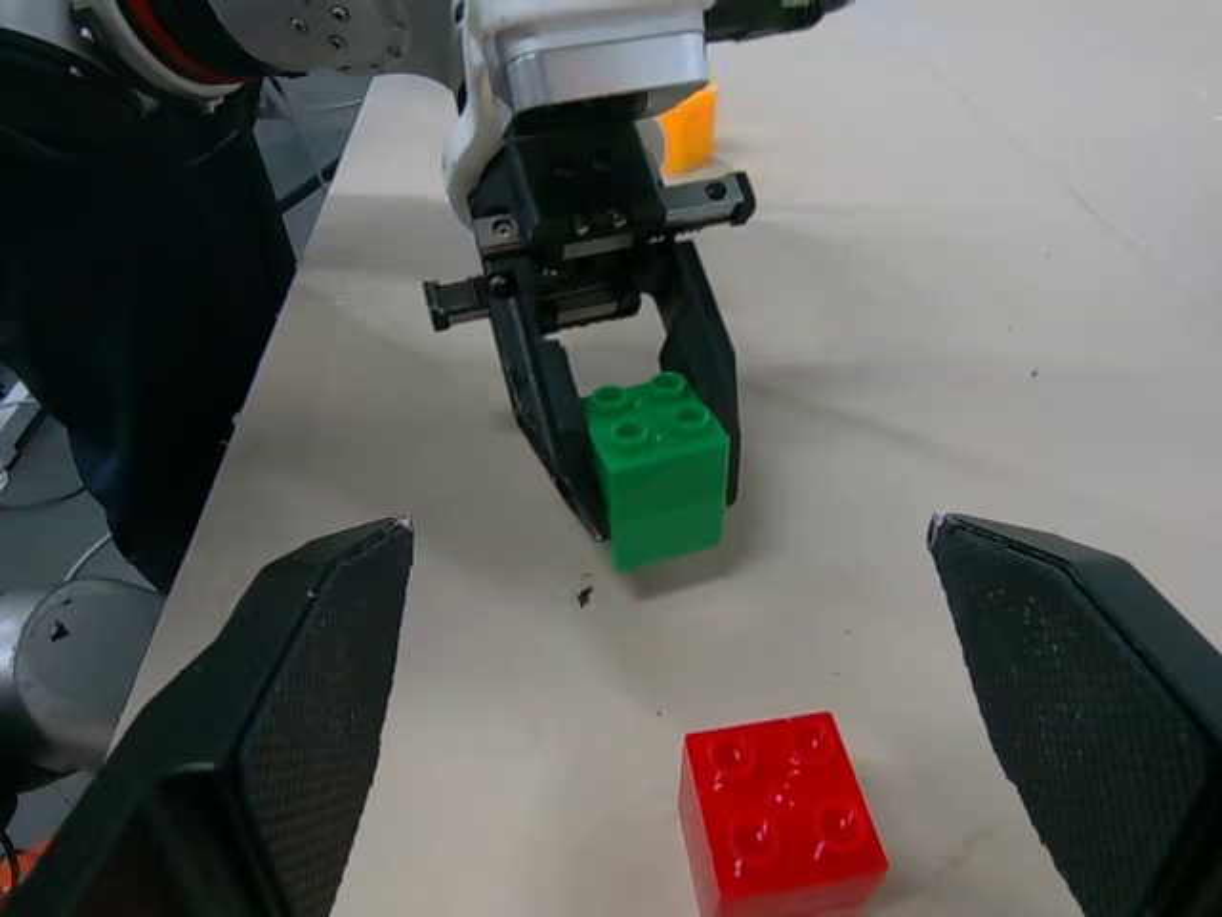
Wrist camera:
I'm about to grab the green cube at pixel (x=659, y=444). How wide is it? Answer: The estimated width of the green cube at pixel (x=659, y=444) is 3.1 cm.
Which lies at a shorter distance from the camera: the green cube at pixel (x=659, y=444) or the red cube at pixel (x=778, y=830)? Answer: Looking at the green cube at pixel (x=659, y=444) and the red cube at pixel (x=778, y=830), the camera sits closer to the red cube.
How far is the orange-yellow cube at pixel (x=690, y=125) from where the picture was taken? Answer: Relative to the camera, the orange-yellow cube at pixel (x=690, y=125) sits at a depth of 36.7 cm.
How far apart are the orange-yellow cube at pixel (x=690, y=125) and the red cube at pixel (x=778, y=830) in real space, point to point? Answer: The straight-line distance between the orange-yellow cube at pixel (x=690, y=125) and the red cube at pixel (x=778, y=830) is 32.8 cm.
